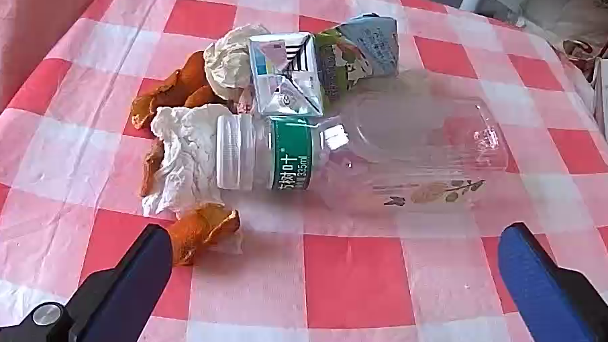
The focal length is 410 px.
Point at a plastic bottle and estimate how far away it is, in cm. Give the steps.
Location: (389, 151)
Edge pixels: (362, 90), (362, 209)
Span in pixels = 209 − 90 = 119 px
Physical span ≈ 6.5 cm
Distance = focal length × physical span / span in pixels = 410 × 6.5 / 119 = 22.4 cm
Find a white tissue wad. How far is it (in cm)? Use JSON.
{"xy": [184, 184], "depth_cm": 19.9}
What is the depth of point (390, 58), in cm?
28.8
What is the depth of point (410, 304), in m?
0.199
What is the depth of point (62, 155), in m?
0.204
